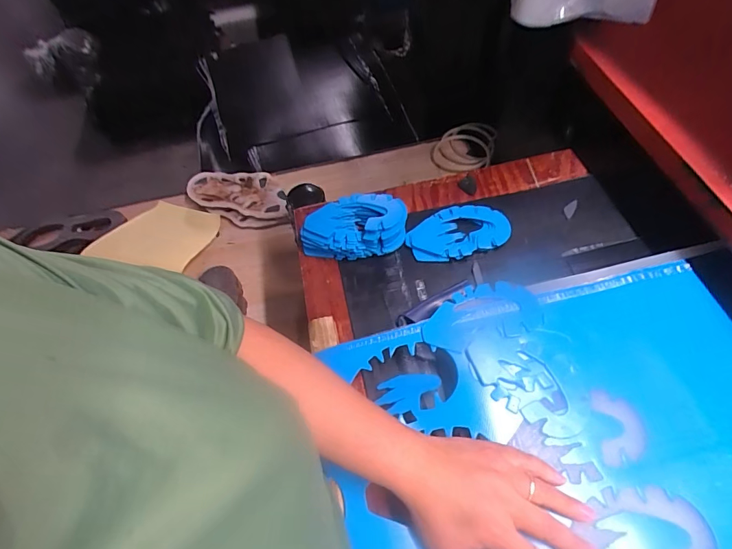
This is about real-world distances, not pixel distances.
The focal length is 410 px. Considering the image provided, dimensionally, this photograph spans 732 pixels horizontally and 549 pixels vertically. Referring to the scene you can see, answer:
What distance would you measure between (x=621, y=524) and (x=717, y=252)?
0.322m

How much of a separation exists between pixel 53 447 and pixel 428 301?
0.382 metres

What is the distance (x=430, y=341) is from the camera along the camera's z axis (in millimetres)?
428

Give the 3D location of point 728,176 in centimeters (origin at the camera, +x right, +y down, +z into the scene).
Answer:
(35.7, -9.7, 40.0)

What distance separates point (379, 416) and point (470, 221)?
0.305 meters

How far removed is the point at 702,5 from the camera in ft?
1.418

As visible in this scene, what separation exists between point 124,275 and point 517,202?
491 mm

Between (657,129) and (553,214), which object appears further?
(553,214)

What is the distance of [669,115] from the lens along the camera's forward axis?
463mm

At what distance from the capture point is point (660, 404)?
0.381 meters

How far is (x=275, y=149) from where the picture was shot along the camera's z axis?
1.304m

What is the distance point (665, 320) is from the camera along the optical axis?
0.426 metres

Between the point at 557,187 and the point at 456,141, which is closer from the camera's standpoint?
the point at 557,187

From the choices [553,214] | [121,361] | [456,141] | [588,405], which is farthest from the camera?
[456,141]

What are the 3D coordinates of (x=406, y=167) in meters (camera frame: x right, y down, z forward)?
(0.102, -0.272, 1.026)

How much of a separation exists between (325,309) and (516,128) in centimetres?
86.4

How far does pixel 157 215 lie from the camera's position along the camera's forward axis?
3.229 ft

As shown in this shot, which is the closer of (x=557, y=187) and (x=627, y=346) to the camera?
(x=627, y=346)

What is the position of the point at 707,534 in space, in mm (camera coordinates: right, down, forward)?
(272, 207, 323)

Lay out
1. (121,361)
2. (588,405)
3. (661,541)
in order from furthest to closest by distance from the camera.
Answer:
(588,405) → (661,541) → (121,361)

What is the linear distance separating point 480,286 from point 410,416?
0.164 meters

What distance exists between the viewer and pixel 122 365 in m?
0.219

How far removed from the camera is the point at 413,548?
344mm
